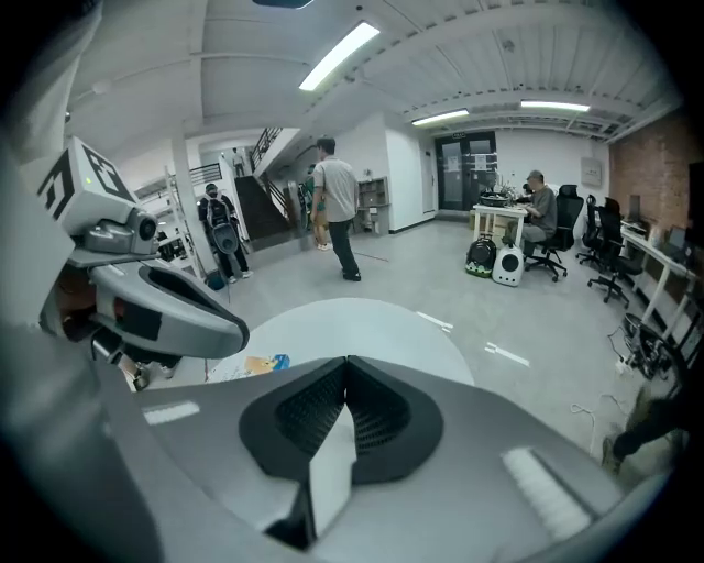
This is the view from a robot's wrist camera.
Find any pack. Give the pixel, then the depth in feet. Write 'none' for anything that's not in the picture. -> (259,364), 0.9 feet
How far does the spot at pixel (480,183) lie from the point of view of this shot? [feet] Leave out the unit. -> 11.3
